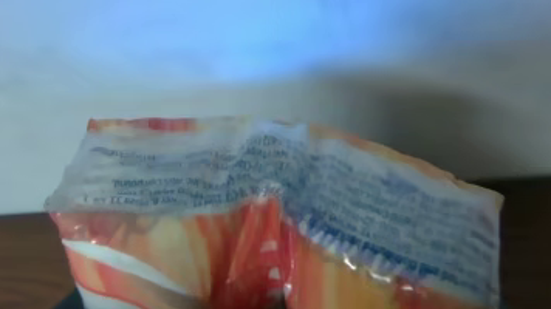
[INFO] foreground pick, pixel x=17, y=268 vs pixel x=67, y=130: Pixel x=67, y=130.
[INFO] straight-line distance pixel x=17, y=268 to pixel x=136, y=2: 25.6 cm.
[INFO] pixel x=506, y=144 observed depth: 23.4 cm.
